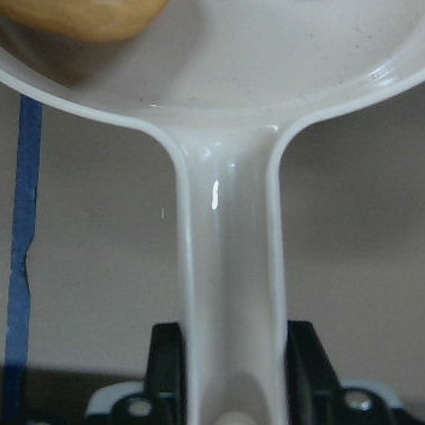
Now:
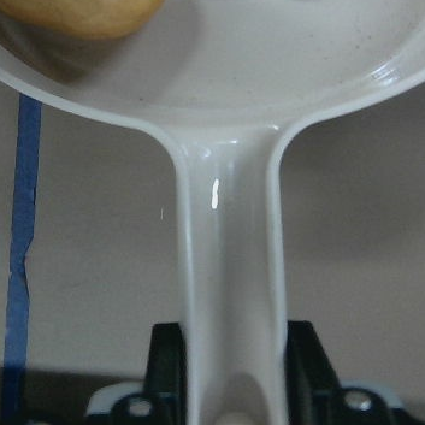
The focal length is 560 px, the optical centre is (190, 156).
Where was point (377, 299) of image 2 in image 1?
[377, 298]
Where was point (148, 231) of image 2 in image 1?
[149, 231]
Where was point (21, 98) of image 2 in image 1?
[21, 98]
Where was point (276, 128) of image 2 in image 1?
[275, 128]
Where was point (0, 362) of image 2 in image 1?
[1, 361]
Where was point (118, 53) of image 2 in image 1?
[118, 53]
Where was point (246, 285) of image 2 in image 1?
[246, 286]
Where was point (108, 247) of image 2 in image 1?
[109, 246]
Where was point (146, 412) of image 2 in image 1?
on the gripper
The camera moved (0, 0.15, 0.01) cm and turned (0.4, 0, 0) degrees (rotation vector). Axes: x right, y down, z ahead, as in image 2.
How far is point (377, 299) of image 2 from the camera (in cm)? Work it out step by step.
Same point in image 1: (377, 298)
Lens distortion: small
With the camera's turn undone = (377, 298) rotated by (-0.4, 0, 0) degrees = (377, 302)
Parallax in y = 302 - 299 = 3 px, too small to triangulate
Depth by eye ≈ 22.9 cm
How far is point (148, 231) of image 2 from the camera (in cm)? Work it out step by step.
Same point in image 1: (149, 231)
Lens distortion: small
With the camera's turn undone = (149, 231) rotated by (-0.4, 0, 0) degrees = (149, 235)
Parallax in y = 235 - 231 = 4 px, too small to triangulate
Depth by eye ≈ 23.8 cm
